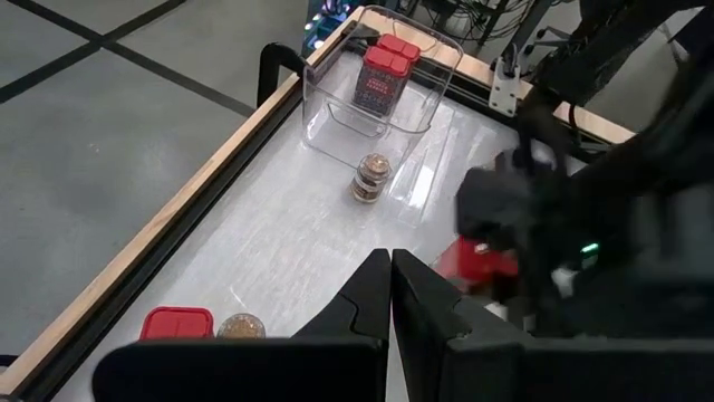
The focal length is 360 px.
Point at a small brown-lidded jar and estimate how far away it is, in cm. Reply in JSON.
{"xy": [373, 171], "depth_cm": 44.3}
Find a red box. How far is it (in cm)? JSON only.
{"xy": [172, 322], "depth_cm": 26.7}
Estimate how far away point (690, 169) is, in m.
0.170
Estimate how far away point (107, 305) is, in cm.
32.7
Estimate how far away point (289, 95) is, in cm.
54.9
